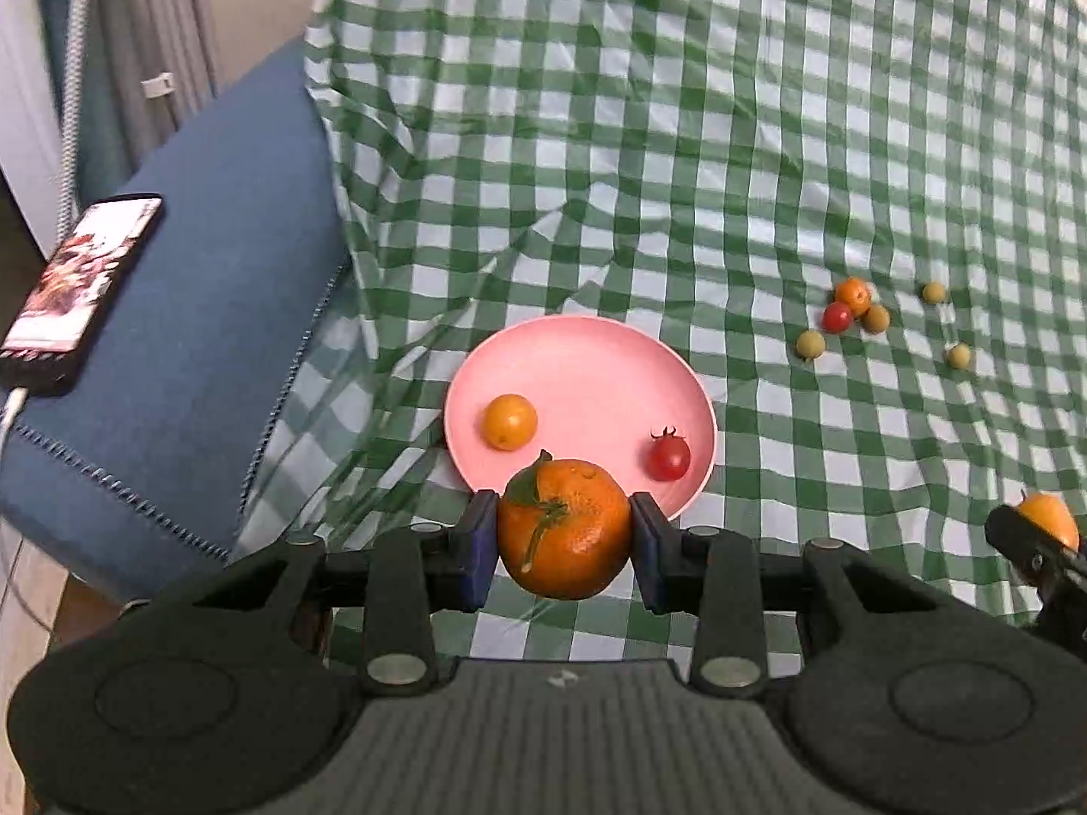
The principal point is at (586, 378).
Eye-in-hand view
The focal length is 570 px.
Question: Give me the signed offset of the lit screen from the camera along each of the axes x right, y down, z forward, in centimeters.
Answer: (-28.4, -4.3, 24.0)

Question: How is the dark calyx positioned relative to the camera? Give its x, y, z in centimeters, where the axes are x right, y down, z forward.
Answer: (7.3, 5.1, 40.3)

